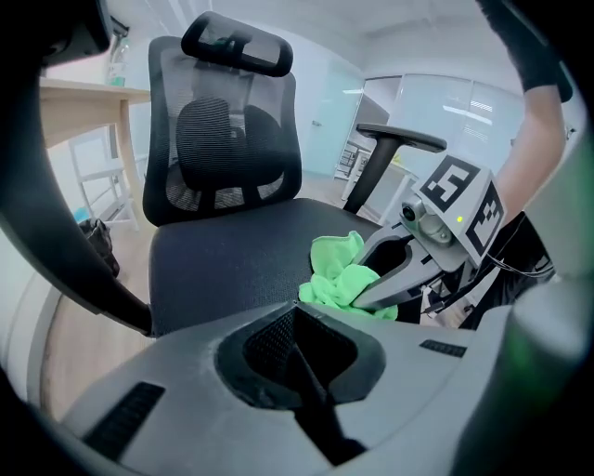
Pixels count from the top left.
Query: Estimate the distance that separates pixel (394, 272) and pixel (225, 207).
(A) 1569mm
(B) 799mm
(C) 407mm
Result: C
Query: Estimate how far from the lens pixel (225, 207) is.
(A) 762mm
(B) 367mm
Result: B
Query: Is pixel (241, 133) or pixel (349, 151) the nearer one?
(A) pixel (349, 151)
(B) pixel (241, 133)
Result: B
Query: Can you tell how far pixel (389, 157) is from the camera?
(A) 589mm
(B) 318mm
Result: B
